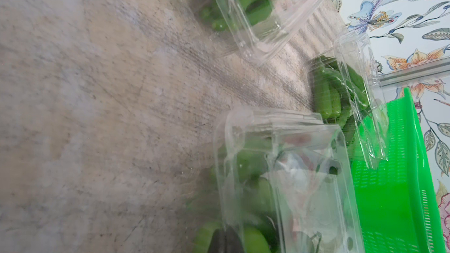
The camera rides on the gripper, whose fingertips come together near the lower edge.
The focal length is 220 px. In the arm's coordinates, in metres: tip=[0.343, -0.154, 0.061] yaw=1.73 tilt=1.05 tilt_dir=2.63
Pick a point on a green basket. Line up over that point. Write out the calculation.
Green basket: at (398, 211)
Spot straight below the gripper: (162, 228)
Error right in the picture ~ 0.293 m
Error up in the picture ~ -0.009 m, ignoring height (the point only appears above the landing spot because of the viewpoint)
Picture right, in the arm's axes = (cos(yaw), sin(yaw)) = (cos(1.73), sin(1.73)) = (-0.159, 0.987)
Picture up, in the arm's axes = (-sin(yaw), cos(yaw)) = (-0.987, -0.159)
Move = error right * picture right + error up * picture up = 0.293 * (-0.159, 0.987) + (-0.009) * (-0.987, -0.159) = (-0.038, 0.291) m
Target = tip + move = (0.343, -0.154) + (-0.038, 0.291) = (0.305, 0.137) m
Length of the move = sqrt((-0.038)**2 + 0.291**2) = 0.293 m
Lined up before the move (within 0.02 m)? 0.293 >= 0.02, so no
